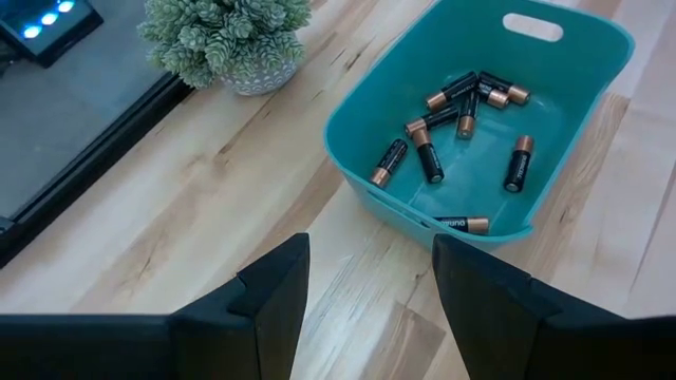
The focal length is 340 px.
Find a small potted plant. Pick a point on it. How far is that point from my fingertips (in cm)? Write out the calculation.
Where the fingertips would meet: at (373, 253), depth ≈ 11.0 cm
Small potted plant: at (226, 40), depth ≈ 28.0 cm
Forward = object depth − fingertip depth = 28.0 − 11.0 = 17.0 cm
Right of the fingertips ≈ -10.5 cm
Down from the fingertips ≈ -14.5 cm
Straight-line distance = √(forward² + right² + down²) = √(17.0² + (-10.5)² + (-14.5)²) = 24.7 cm
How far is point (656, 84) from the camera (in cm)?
30.5
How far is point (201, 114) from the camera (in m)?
0.379
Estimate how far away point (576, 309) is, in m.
0.062
